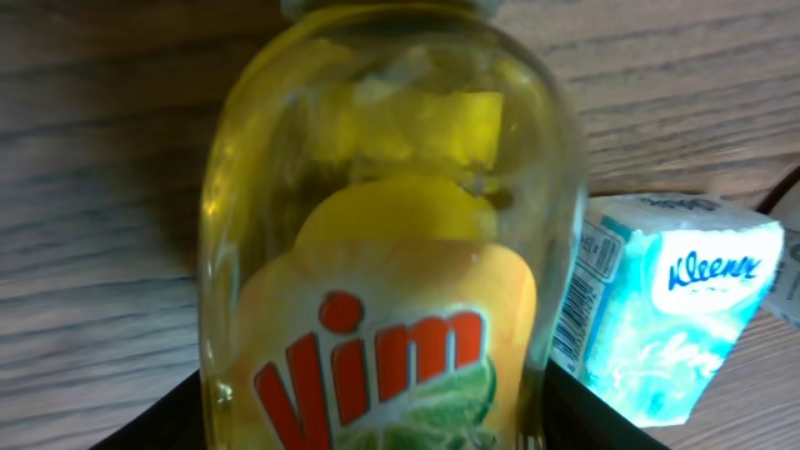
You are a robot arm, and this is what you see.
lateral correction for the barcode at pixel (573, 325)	right
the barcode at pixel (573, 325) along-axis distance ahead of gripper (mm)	20
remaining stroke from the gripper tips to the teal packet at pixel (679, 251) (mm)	13
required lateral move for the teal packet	right
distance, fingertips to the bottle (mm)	51
